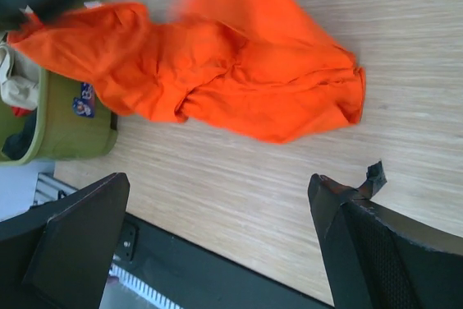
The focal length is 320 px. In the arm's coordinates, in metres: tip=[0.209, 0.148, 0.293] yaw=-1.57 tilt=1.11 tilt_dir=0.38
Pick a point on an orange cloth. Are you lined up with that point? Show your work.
Orange cloth: at (244, 64)
Going straight down, the gripper lands at: (363, 180)
Gap right in the image ≈ -0.155 m
Gap up in the image ≈ 0.168 m
Image right, in the arm's axes = (cos(yaw), sin(yaw)) = (cos(-1.57), sin(-1.57)) = (0.001, -1.000)
Image up, in the arm's axes = (-sin(yaw), cos(yaw)) = (1.000, 0.001)
Move = gap right × image right + gap up × image up = -0.155 × (0.001, -1.000) + 0.168 × (1.000, 0.001) = (0.168, 0.155) m
New position = tip + move = (0.209, 0.148) + (0.168, 0.155) = (0.377, 0.303) m
Distance to move = √(0.168² + 0.155²) = 0.229 m
Lined up (within 0.02 m)? 0.229 ≥ 0.02, so no
